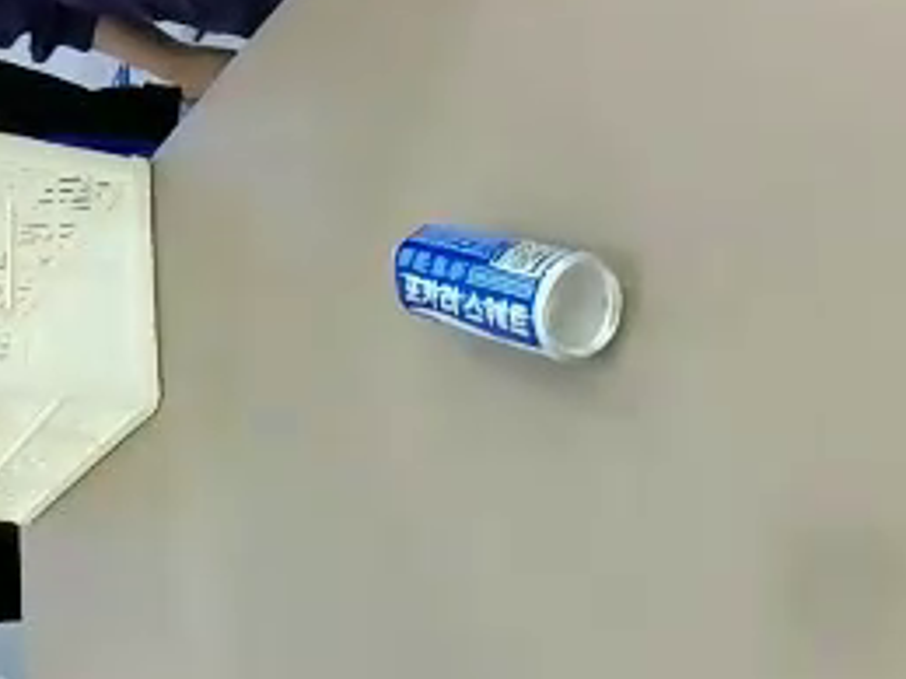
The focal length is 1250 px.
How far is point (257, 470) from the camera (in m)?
0.895
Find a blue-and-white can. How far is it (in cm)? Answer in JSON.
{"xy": [543, 299], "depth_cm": 56.5}
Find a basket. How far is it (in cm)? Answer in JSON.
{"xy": [5, 309], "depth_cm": 100.5}
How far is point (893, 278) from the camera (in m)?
0.458
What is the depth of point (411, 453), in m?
0.731
